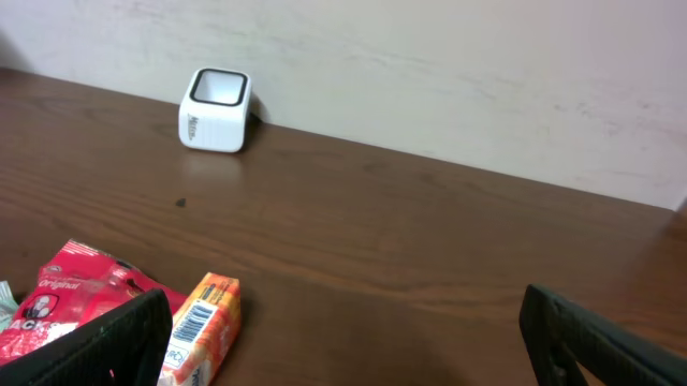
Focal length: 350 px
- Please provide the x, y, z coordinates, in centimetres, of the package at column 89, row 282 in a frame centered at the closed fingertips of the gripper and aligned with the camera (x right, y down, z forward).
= -16.9, 2.7, 13.8
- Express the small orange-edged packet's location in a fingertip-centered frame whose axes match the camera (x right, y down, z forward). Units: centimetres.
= -8.1, 4.1, 12.0
